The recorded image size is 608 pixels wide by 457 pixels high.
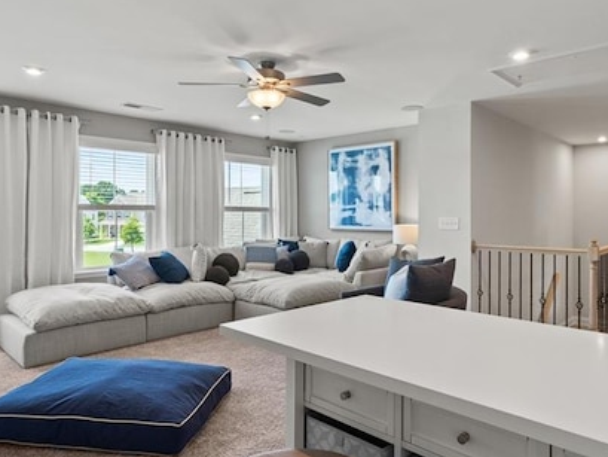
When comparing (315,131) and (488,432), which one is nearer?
(488,432)

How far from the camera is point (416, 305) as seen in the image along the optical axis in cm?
202

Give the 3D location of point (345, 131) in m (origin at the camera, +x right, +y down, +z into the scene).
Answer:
(0.63, -1.44, 6.93)

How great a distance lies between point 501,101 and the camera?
4711 millimetres

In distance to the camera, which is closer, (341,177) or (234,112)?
(234,112)

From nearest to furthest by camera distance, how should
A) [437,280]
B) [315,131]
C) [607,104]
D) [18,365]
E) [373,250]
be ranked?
[437,280] → [18,365] → [607,104] → [373,250] → [315,131]

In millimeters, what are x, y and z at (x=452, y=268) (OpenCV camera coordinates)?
(1104, 295, 3447)

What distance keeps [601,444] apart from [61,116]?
5.61 meters

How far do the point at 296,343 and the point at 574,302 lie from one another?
6081 millimetres

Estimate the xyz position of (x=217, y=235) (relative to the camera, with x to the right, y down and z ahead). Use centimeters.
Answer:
(-118, 10, 660)

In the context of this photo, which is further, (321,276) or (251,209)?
(251,209)

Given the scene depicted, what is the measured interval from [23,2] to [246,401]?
2.73 metres

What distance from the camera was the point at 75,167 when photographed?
5.32m

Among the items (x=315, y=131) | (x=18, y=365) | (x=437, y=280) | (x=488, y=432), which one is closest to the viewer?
(x=488, y=432)

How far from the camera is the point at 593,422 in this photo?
34.3 inches

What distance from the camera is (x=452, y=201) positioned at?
194 inches

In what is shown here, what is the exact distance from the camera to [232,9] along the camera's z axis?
272 cm

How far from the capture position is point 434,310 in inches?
75.8

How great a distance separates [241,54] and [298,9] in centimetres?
88

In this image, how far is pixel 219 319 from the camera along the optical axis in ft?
17.1

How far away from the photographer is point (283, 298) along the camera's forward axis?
4.92m

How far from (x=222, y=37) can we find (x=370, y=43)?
102cm

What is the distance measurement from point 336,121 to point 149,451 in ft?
15.0
